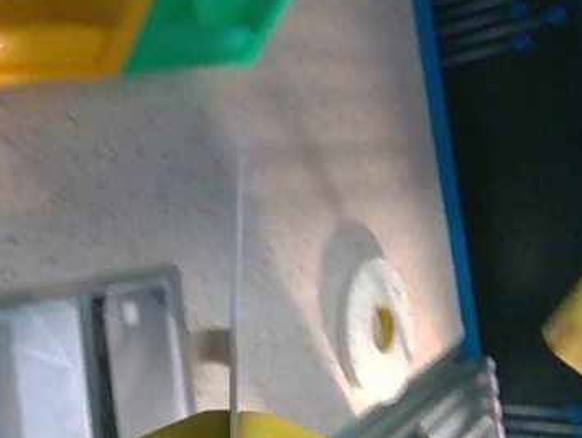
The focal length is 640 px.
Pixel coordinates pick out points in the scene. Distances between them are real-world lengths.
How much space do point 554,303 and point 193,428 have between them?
0.75 m

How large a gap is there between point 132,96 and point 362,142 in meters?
0.28

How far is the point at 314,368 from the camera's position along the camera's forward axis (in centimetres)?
49.1

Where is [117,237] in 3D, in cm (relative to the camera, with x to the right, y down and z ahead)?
(-9.5, 1.0, 34.4)

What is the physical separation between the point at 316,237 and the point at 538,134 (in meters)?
0.37

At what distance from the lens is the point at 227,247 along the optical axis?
0.42 metres

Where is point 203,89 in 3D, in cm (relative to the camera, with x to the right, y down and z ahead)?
(-5.8, -8.5, 41.7)

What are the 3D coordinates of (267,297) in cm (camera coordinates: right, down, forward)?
(-1.7, 5.5, 45.0)

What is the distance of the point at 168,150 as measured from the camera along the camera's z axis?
384mm

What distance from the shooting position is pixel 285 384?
0.46 metres

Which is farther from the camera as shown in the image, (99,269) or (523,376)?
(523,376)

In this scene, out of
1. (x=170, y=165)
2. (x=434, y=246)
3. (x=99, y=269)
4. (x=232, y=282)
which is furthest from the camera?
(x=434, y=246)

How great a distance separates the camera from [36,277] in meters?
0.30

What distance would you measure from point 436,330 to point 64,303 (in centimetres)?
47.3

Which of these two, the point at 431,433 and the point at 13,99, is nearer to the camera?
the point at 13,99

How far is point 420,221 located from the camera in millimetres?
682

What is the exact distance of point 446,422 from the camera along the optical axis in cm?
68.0

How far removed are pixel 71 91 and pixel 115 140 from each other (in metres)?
0.04

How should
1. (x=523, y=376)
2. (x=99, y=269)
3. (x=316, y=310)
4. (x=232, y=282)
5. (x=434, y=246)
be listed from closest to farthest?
(x=99, y=269) → (x=232, y=282) → (x=316, y=310) → (x=434, y=246) → (x=523, y=376)

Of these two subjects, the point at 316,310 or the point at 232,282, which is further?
the point at 316,310

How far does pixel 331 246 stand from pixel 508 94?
1.189 ft

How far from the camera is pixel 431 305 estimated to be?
2.238 ft

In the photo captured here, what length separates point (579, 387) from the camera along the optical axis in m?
0.75
